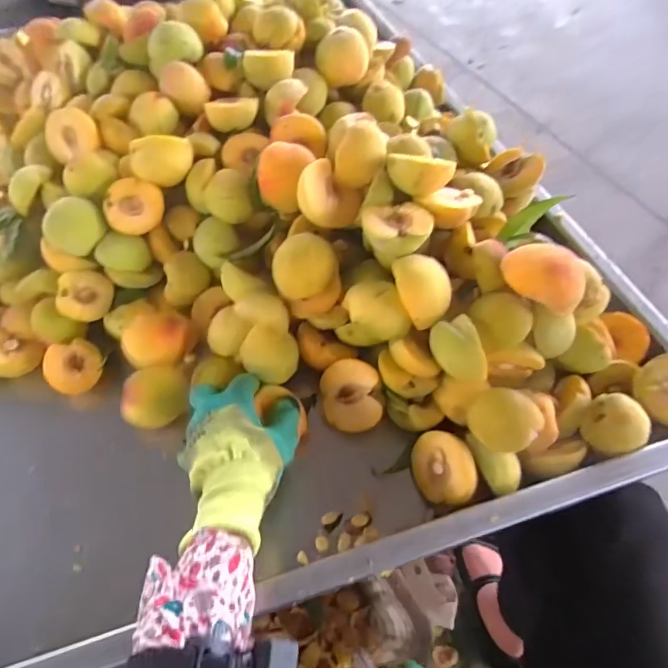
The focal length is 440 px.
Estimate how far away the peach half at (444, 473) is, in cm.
40.9
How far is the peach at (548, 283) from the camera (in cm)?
37.8
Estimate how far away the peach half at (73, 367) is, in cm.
48.9
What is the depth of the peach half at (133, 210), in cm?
49.4
